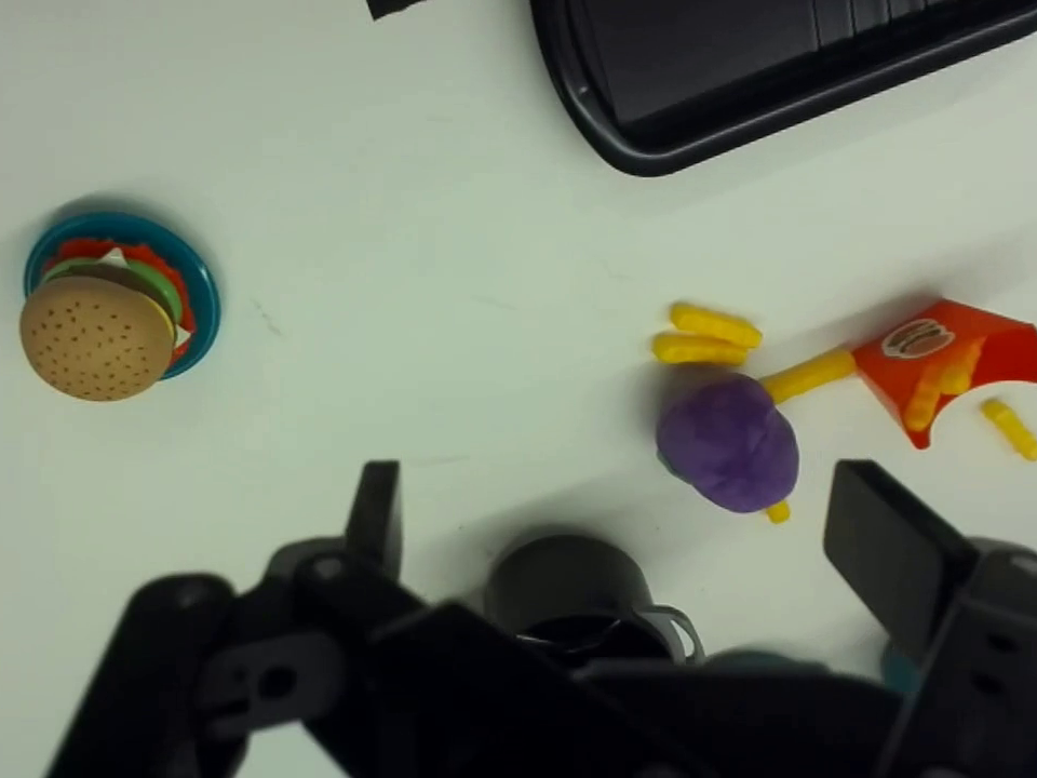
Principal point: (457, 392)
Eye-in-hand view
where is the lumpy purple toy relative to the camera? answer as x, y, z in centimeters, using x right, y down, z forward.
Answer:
(14.7, 2.7, 42.9)
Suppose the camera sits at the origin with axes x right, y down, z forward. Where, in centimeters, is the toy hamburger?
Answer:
(-16.6, -2.7, 36.9)
